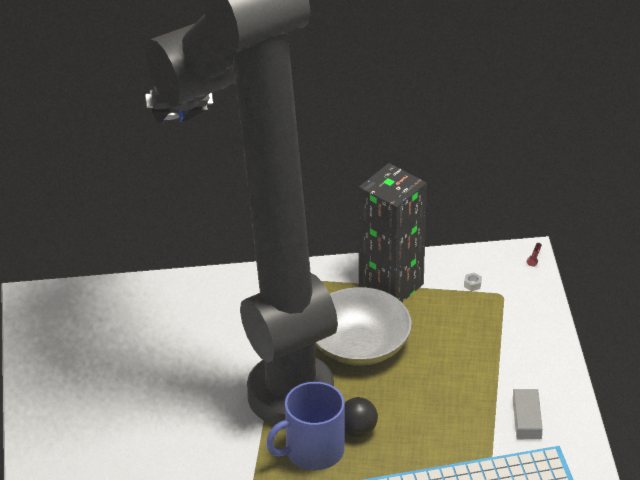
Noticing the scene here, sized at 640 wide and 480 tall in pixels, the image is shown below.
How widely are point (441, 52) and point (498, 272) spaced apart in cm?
168.2

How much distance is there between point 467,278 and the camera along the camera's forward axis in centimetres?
342.1

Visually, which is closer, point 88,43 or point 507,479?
point 507,479

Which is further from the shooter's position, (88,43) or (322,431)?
(88,43)

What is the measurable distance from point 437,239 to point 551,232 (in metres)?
0.238

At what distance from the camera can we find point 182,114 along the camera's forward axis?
3248 millimetres

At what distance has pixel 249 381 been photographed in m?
3.228

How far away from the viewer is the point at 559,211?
4646 millimetres

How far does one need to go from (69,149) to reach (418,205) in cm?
166.9

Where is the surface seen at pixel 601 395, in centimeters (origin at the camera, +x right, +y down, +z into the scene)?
(54.0, 29.8, 424.5)

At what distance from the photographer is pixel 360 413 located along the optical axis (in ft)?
10.350

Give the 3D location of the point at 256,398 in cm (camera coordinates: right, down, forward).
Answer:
(-9.2, 22.9, 320.3)

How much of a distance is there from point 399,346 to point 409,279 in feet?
0.500

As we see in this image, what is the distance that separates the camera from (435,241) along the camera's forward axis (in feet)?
15.026

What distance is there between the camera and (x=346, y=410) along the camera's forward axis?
316.2 cm

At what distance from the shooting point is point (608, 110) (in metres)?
4.898

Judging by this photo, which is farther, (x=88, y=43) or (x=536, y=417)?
(x=88, y=43)

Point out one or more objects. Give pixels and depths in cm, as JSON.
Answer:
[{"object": "mug", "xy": [312, 426], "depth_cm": 308.4}, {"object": "nut", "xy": [472, 281], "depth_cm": 343.6}]
